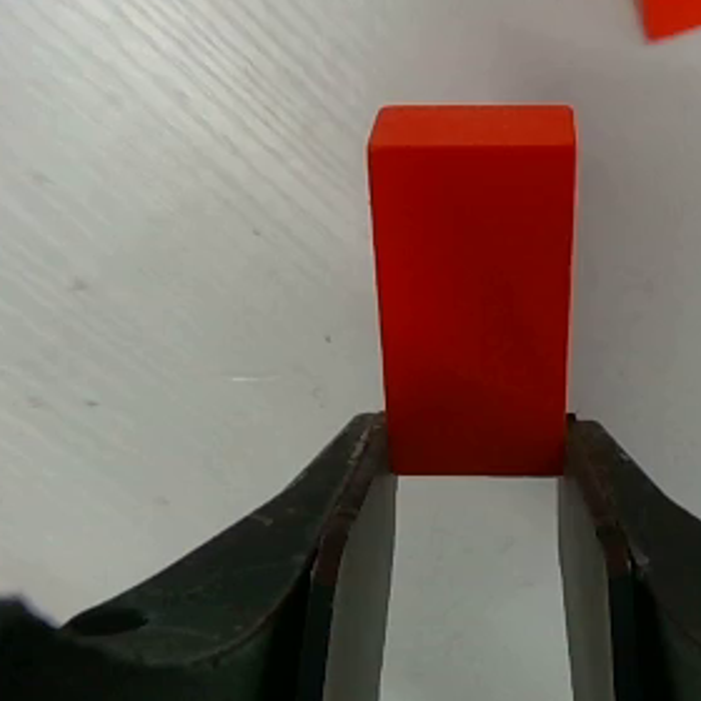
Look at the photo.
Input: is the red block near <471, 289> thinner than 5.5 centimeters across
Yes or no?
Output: Yes.
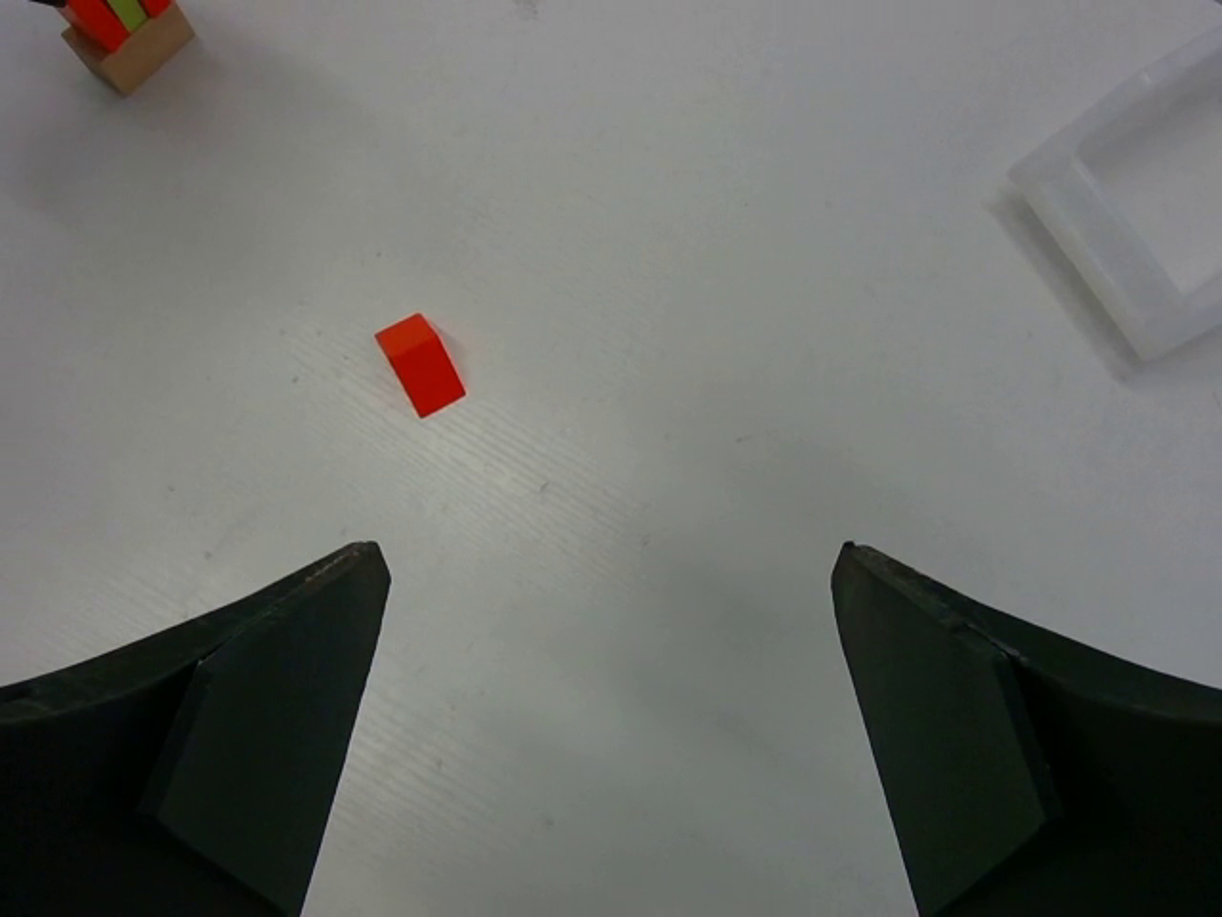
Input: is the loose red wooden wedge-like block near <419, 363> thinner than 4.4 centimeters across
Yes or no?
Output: Yes.
